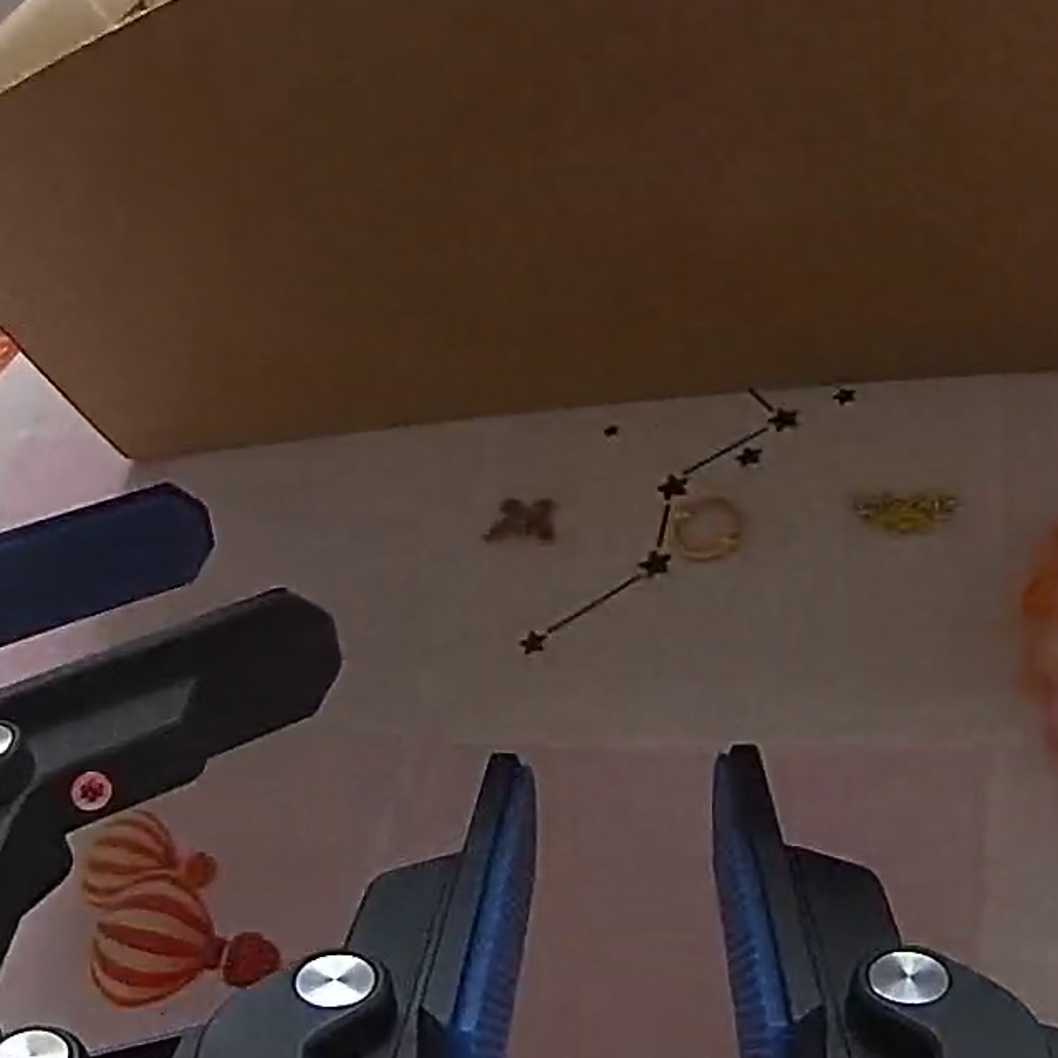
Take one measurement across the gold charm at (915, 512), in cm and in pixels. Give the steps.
True span: about 1.7 cm
Edges: (855, 514), (956, 511)
Span in the image = sqrt((956 - 855)^2 + (514 - 511)^2) = 101 px
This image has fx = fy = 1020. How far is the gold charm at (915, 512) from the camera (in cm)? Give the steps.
Distance = focal length * true span / span in the image = 1020 * 1.7 / 101 = 17.2 cm
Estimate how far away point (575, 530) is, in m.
0.189
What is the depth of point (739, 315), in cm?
16.9
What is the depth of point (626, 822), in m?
0.152
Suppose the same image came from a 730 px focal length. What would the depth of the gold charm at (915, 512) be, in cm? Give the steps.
Distance = focal length * true span / span in the image = 730 * 1.7 / 101 = 12.3 cm
